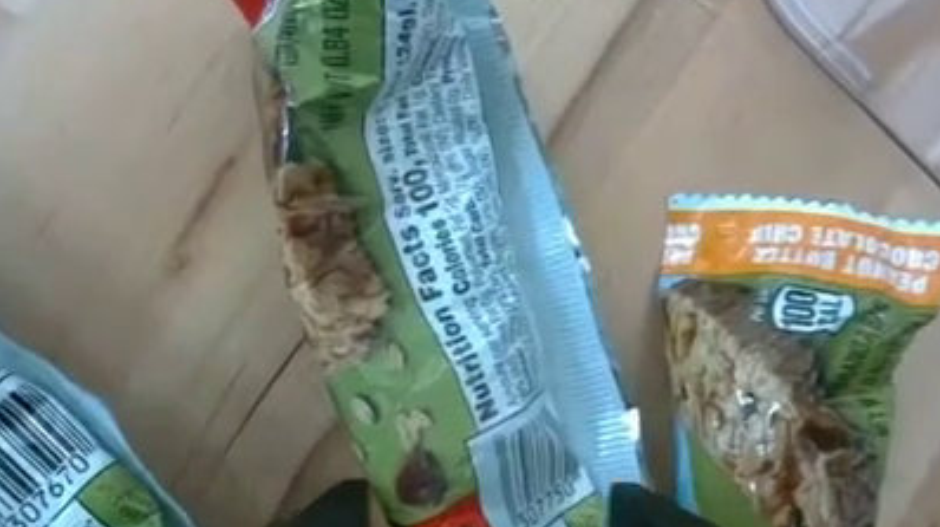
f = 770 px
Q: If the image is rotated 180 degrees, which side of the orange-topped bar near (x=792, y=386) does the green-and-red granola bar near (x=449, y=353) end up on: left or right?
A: right
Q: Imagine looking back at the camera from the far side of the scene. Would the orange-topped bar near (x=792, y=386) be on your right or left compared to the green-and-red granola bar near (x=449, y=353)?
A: left
